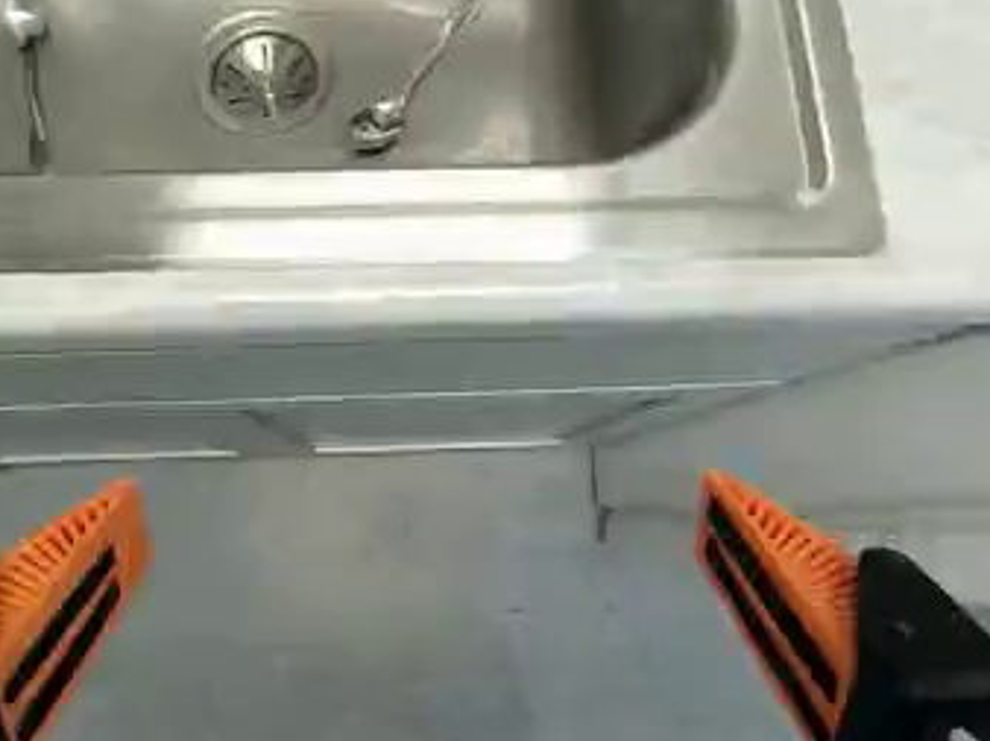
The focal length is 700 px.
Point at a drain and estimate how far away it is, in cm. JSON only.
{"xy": [262, 86], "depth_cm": 55.4}
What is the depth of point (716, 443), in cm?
66.4
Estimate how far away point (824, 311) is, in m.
0.29
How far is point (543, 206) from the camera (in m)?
0.29
